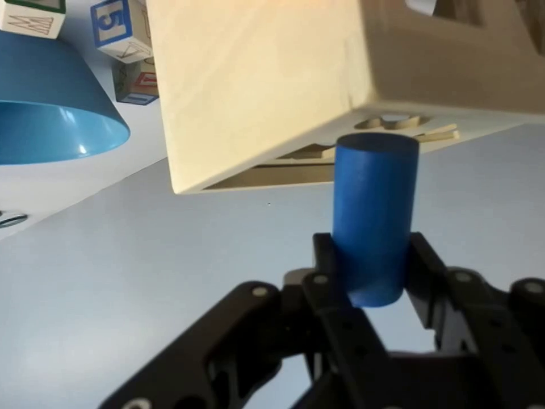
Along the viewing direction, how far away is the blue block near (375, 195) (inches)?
Around 5 inches
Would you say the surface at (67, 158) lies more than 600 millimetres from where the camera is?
No
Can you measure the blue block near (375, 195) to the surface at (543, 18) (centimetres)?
Around 11 centimetres
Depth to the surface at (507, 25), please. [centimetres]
Around 14 centimetres
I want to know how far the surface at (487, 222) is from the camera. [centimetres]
Around 36 centimetres
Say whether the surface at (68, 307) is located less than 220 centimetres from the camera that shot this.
Yes
